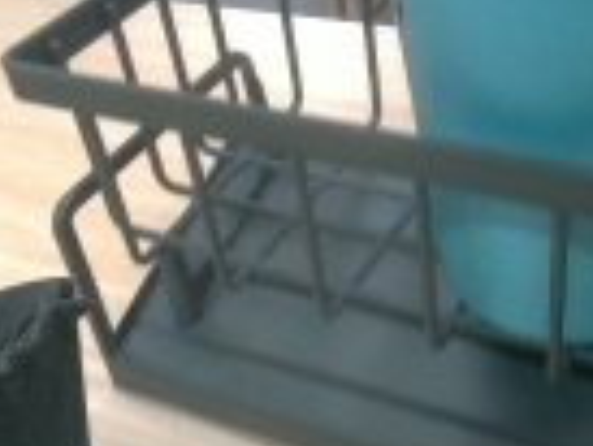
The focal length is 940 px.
Input: is pixel x=586, y=140 nearer to camera compared to pixel x=127, y=313
Reply YES or NO.
Output: YES
Input: Find the distance between the cup at x=590, y=28 and the camera.
Output: It's roughly 0.141 metres from the lens.
Input: depth check: pixel x=590, y=374 beyond pixel x=495, y=140? Reply YES or NO.
Output: YES
Input: distance from camera to pixel x=313, y=88?
Output: Looks like 0.394 metres.
Input: closer to camera: pixel x=205, y=88 or pixel x=370, y=352?
Output: It's pixel x=370, y=352.
Input: Find the distance between pixel x=127, y=313 and pixel x=495, y=140.
Output: Estimated: 0.142 metres.
